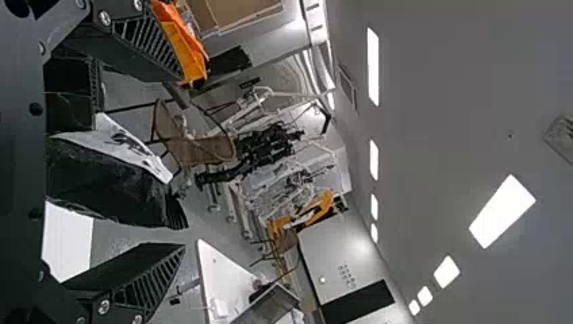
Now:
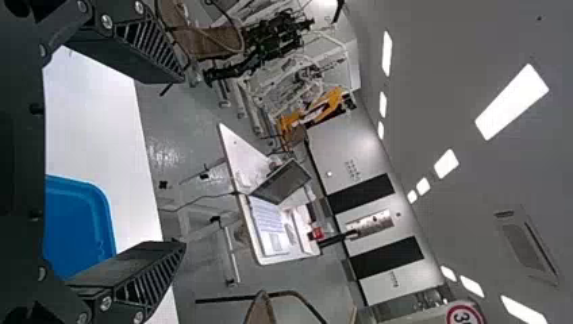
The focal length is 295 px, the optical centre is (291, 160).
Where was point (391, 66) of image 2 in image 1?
[379, 171]
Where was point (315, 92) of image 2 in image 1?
[306, 195]
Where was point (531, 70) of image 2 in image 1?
[515, 181]
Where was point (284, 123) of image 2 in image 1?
[275, 226]
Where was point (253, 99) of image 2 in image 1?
[244, 202]
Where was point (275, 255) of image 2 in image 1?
out of view
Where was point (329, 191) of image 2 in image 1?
[322, 299]
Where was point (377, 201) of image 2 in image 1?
[376, 313]
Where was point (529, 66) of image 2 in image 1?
[511, 177]
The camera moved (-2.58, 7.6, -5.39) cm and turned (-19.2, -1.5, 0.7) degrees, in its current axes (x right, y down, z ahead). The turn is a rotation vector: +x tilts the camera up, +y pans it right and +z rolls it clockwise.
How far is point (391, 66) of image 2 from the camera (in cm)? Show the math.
Match in image 1: (379, 171)
Lens distortion: small
With the camera's turn undone = (379, 171) rotated by (19.2, 1.5, -0.7) degrees = (391, 68)
Parallax in y = 68 - 66 = 2 px, too small to triangulate
Depth by eye ≈ 584.2 cm
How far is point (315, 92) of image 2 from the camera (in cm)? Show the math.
Match in image 1: (306, 195)
Lens distortion: small
With the camera's turn undone = (306, 195) rotated by (19.2, 1.5, -0.7) degrees = (314, 95)
Parallax in y = 95 - 92 = 3 px, too small to triangulate
Depth by eye ≈ 547.9 cm
